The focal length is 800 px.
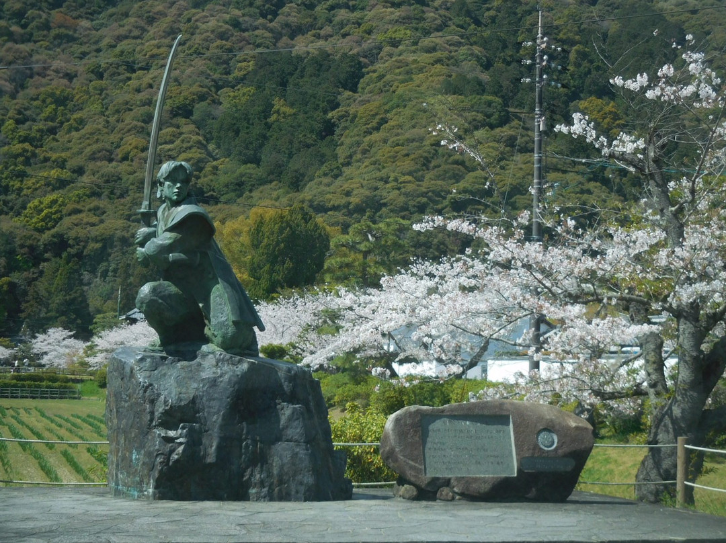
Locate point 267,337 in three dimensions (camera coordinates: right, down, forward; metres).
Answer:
(-3.65, 2.52, 30.75)

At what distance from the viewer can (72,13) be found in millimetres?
72312

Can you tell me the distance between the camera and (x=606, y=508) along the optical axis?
24.2 ft

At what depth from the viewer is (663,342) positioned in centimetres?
1029

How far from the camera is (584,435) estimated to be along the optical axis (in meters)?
7.63

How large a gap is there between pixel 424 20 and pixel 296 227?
101ft

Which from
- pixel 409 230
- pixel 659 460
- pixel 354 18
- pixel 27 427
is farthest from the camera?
pixel 354 18

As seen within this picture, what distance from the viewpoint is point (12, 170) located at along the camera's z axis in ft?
157

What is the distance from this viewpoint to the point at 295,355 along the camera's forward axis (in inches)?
993

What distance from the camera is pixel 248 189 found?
5075 cm

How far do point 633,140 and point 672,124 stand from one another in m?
0.50

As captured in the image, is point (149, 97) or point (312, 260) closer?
point (312, 260)

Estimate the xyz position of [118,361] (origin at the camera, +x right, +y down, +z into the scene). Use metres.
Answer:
(-2.17, 0.80, 7.11)

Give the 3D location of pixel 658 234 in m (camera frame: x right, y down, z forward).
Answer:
(3.58, -0.45, 9.71)

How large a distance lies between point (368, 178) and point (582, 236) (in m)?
32.2

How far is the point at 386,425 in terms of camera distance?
758cm

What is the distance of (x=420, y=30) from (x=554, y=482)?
58.6 meters

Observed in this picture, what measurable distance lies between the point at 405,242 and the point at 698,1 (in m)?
31.7

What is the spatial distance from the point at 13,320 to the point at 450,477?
4718 centimetres

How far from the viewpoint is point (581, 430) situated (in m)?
7.65

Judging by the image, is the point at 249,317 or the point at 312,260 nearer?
the point at 249,317

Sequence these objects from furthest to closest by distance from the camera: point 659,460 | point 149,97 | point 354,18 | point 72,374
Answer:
point 354,18 → point 149,97 → point 72,374 → point 659,460

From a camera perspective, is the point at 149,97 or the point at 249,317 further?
the point at 149,97
